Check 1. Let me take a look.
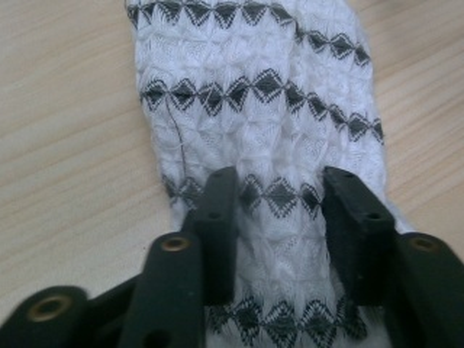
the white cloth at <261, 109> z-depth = 9.5 centimetres.
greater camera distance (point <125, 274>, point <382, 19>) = Point <382, 19>.
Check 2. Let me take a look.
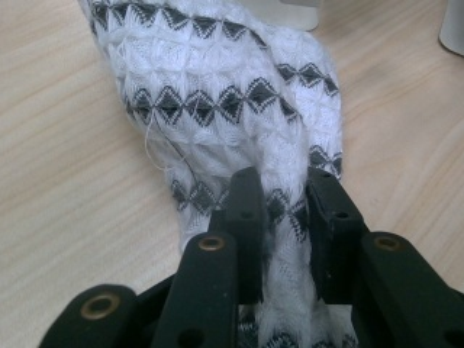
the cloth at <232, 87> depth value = 9.1 centimetres.
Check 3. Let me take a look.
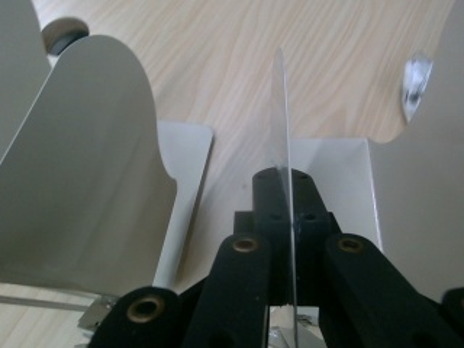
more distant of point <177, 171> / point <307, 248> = Point <177, 171>.
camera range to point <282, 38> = 30.5 centimetres.
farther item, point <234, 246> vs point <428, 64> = Point <428, 64>.
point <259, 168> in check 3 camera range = 26.2 centimetres.
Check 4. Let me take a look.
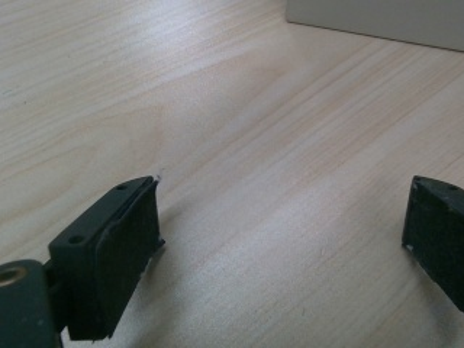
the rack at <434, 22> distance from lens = 14.4 centimetres.
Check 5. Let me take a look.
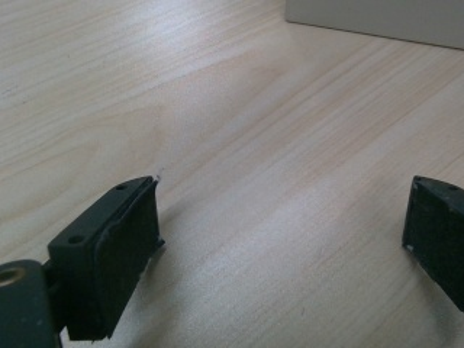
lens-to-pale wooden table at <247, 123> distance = 13.0 centimetres.
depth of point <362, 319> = 9.4 centimetres.
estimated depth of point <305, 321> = 9.5 centimetres.
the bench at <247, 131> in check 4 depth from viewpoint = 12.9 centimetres.
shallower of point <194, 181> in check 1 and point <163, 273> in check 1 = Point <163, 273> in check 1.
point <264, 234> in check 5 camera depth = 10.9 centimetres.
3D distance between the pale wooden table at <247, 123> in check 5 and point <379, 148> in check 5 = 5.4 centimetres.
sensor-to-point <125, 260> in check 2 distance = 11.6 centimetres.
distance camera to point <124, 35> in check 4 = 15.9 centimetres.
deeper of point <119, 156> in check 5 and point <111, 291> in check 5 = Point <119, 156> in check 5.
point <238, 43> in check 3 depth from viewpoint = 30.5 centimetres.
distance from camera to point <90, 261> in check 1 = 11.1 centimetres.
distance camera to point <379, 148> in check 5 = 12.2 centimetres.
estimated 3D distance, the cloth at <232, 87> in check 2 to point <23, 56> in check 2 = 12.3 centimetres.
